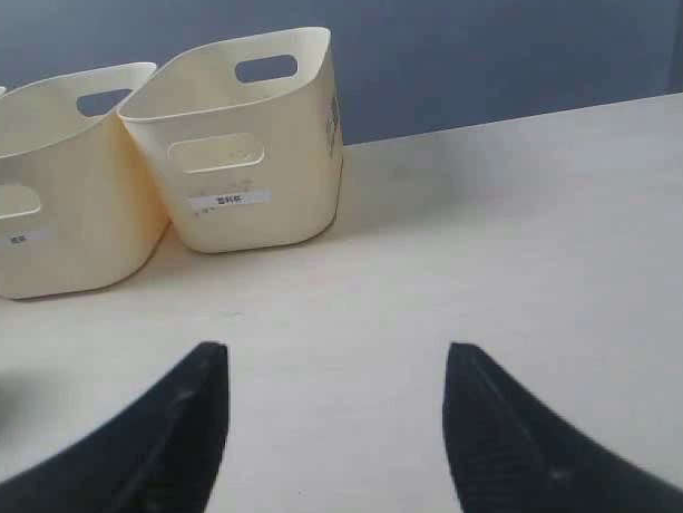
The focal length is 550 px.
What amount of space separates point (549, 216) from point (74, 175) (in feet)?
1.303

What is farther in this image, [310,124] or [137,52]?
[137,52]

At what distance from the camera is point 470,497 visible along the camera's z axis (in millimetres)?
103

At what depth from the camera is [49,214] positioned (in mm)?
450

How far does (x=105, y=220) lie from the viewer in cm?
47.4

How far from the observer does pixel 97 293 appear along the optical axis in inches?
19.93

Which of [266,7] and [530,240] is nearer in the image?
[530,240]

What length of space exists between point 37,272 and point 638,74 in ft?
2.970

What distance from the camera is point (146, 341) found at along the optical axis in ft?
1.436

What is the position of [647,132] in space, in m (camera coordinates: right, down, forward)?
(0.319, -0.130, 0.573)

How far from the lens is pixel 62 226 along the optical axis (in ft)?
1.508

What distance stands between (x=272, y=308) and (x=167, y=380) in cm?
34.8

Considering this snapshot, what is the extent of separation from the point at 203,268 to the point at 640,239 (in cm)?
37.0

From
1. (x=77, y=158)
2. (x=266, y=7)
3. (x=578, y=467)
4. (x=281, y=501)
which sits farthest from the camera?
(x=266, y=7)

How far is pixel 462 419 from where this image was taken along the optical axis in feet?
0.347

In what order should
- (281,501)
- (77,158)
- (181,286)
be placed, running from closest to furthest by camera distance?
(281,501)
(77,158)
(181,286)

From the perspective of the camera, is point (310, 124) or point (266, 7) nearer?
point (310, 124)

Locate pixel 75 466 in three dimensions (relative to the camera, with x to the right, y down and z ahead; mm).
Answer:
(-34, 27, 72)

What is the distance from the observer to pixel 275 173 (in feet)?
1.515

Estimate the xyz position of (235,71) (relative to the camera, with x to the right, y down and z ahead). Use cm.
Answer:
(-13.7, -23.9, 70.5)

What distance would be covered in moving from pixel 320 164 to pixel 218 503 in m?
0.284

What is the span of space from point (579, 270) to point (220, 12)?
2.177ft

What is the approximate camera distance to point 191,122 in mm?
430
